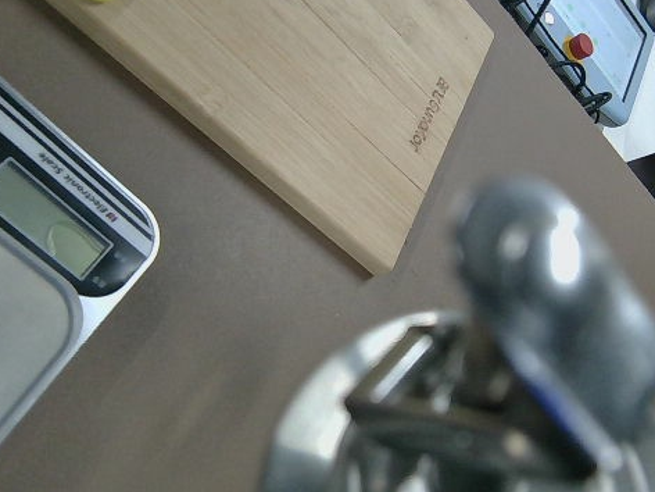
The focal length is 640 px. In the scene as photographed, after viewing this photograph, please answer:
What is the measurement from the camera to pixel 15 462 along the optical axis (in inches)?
10.56

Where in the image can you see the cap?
(534, 352)

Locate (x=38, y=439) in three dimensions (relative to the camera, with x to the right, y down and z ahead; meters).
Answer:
(-0.118, 0.079, 0.274)

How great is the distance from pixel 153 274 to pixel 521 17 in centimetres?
56.3

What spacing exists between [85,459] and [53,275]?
8.4 cm

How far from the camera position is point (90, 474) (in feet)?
0.930

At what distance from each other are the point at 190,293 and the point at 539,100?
0.366m

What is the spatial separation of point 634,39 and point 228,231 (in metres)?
0.731

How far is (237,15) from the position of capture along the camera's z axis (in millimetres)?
356

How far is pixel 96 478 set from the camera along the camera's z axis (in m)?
0.284

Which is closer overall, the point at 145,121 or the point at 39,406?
the point at 39,406

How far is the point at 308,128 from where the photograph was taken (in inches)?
14.56

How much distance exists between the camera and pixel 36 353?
24.7 centimetres

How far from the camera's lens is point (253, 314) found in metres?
0.343

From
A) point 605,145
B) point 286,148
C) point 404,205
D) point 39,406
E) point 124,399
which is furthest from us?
point 605,145

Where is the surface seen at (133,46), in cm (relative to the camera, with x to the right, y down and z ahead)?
(-9.4, -9.7, 31.7)

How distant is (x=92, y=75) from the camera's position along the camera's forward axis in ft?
1.048

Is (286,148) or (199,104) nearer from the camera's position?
(199,104)
